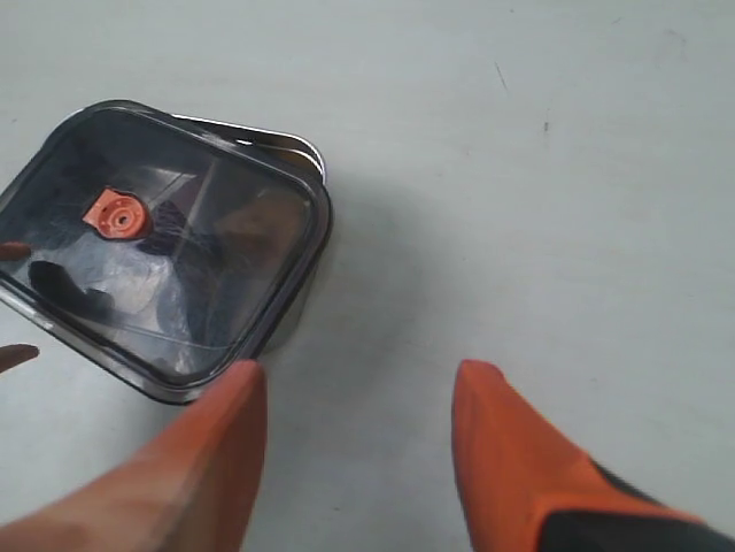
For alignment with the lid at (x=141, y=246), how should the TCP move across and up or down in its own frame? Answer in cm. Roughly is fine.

Move the gripper 14cm left and 5cm down.

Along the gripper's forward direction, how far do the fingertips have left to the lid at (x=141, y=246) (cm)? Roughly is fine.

About 24cm, forward only.

